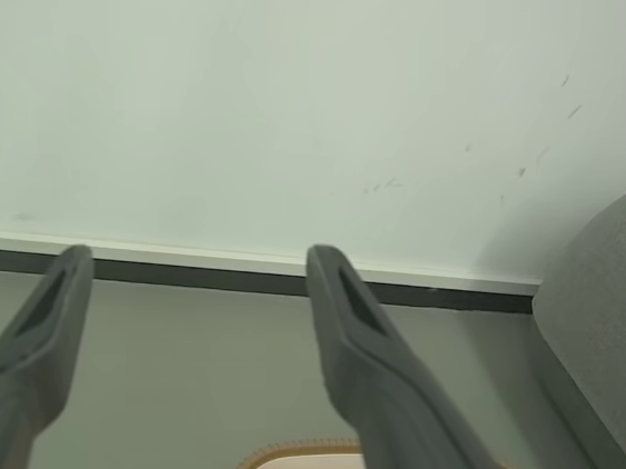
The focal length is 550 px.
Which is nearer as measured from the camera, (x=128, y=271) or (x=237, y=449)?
(x=237, y=449)

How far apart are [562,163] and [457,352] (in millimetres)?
307

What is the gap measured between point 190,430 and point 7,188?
1.337 feet

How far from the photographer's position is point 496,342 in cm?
90.7

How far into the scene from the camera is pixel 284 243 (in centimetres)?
81.5

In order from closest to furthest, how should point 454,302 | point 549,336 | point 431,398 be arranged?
point 431,398
point 549,336
point 454,302

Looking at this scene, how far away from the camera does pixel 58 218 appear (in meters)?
0.715

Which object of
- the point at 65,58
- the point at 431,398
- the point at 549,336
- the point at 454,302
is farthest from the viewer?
the point at 454,302

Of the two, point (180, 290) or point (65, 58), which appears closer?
point (65, 58)

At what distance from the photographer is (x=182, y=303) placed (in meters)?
0.796

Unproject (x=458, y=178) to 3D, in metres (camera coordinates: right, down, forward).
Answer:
(0.199, -0.078, 0.809)

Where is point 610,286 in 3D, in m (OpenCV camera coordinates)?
(0.332, 0.059, 0.682)

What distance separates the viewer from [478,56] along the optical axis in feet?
2.350

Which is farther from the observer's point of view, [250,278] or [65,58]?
[250,278]

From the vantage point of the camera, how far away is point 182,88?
65.6 centimetres

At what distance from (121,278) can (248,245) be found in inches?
7.98

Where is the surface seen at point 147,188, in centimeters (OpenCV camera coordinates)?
(-22.5, -6.4, 71.7)

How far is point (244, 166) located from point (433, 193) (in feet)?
0.901

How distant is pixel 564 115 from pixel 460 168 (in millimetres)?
143

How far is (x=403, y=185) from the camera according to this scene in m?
0.797

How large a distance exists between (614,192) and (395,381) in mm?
895

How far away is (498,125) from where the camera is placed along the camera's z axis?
0.774 m

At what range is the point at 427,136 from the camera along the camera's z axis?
76.2cm
